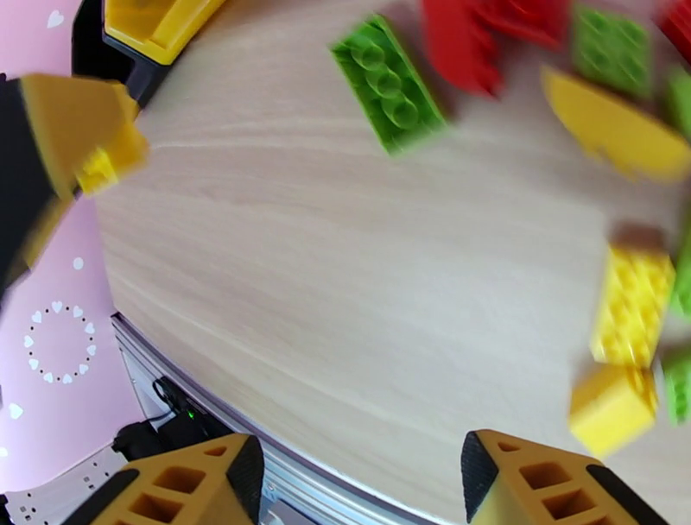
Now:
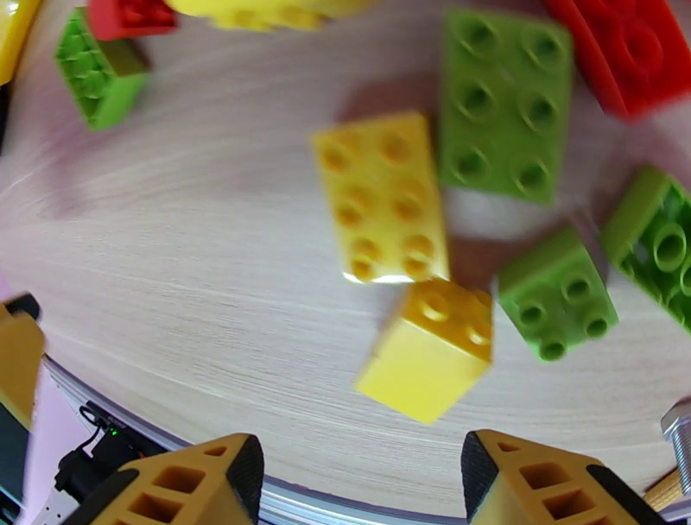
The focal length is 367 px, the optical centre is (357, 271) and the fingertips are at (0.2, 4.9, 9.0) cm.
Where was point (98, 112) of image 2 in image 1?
[405, 142]
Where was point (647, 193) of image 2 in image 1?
out of view
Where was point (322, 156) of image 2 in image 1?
[615, 271]
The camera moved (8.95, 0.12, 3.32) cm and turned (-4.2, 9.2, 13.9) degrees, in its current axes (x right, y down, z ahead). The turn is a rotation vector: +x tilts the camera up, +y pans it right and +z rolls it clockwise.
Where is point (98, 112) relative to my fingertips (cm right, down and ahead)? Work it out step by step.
Same point in image 1: (405, 142)
Lens distortion: too large to triangulate
Depth by eye ≈ 10.9 cm
Right of the camera ≈ -10.8 cm
Down from the camera ≈ -6.6 cm
From the fingertips = (right, down, depth) − fingertips = (-10.8, -6.6, 10.9) − (0.2, 4.9, 9.0) = (-11.0, -11.5, 1.9) cm
Between the fingers? no
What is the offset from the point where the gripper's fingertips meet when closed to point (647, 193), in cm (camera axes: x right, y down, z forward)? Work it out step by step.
Same point in image 1: out of view, so can't triangulate
Depth by eye ≈ 7.2 cm
Right of the camera ≈ 7.9 cm
Down from the camera ≈ -2.1 cm
From the fingertips = (right, down, depth) − fingertips = (7.9, -2.1, 7.2) − (0.2, 4.9, 9.0) = (7.7, -7.0, -1.8) cm
Between the fingers? no
